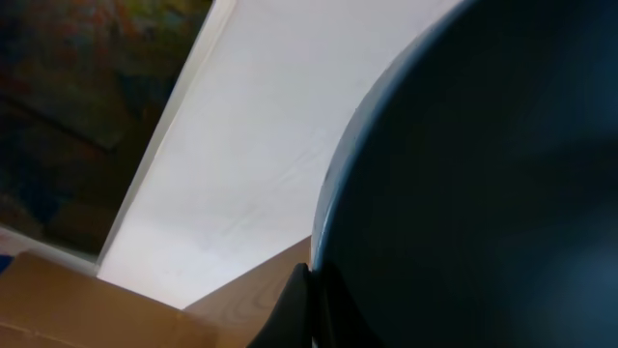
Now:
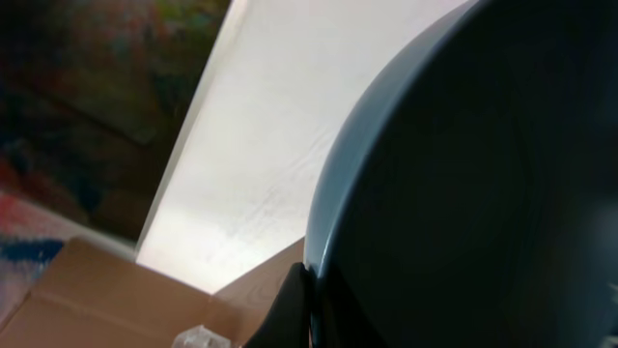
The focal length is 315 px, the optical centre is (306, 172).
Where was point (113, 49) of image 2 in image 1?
[75, 46]
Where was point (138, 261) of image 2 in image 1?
[100, 275]
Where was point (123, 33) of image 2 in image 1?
[86, 28]
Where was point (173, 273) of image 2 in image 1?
[139, 288]
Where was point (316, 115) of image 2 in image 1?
[304, 124]
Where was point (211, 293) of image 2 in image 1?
[181, 309]
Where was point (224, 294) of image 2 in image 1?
[195, 310]
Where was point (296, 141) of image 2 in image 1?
[282, 151]
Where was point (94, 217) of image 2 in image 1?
[49, 228]
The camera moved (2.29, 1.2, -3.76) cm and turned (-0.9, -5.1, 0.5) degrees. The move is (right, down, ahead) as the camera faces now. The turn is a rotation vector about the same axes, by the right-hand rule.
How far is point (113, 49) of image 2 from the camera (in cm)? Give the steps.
Same point in image 1: (75, 46)
Lens distortion: small
With the camera's turn undone = (75, 46) rotated by (0.9, 5.1, -0.5) degrees = (113, 50)
Shift in y = 50 − 49 = 1 px, too small to triangulate
Depth by eye ≈ 164.0 cm
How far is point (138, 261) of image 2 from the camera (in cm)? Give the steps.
Same point in image 1: (100, 275)
Lens distortion: small
With the camera's turn undone = (100, 275) rotated by (0.9, 5.1, -0.5) degrees = (140, 266)
Shift in y = 266 − 261 = 5 px, too small to triangulate
Depth by eye ≈ 126.2 cm
